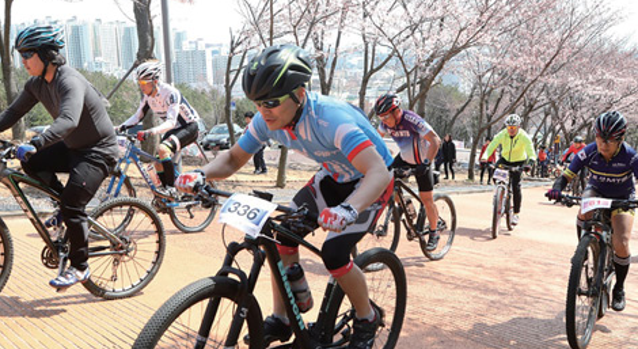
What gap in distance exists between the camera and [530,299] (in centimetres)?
559

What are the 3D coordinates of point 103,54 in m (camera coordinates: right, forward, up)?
(-22.18, 53.96, 12.31)

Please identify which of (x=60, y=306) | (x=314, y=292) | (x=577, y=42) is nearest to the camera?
(x=60, y=306)

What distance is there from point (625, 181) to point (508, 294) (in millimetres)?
1580

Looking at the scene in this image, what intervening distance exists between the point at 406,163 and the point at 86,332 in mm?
4052

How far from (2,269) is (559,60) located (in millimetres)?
24726

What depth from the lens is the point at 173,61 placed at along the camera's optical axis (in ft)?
36.1

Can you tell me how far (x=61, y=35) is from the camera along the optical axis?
4012 mm

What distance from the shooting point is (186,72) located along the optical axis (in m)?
58.2

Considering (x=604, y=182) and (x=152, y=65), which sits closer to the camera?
(x=604, y=182)

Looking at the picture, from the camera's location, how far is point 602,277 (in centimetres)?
458

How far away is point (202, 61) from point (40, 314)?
5635 cm

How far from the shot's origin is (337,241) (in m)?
2.90

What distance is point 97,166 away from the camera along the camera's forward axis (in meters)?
4.15

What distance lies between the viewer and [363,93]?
55.9 feet

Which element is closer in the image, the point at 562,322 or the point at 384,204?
the point at 384,204

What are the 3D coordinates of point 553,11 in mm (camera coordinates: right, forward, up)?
(9477, 22312, 6611)

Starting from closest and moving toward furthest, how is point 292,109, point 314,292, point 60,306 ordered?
point 292,109 → point 60,306 → point 314,292

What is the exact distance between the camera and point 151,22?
1376 centimetres

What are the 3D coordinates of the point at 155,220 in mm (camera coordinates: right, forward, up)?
(-1459, 4680, -412)

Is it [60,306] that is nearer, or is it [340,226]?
[340,226]

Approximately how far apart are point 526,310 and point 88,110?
433cm

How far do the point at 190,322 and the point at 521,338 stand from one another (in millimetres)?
3125
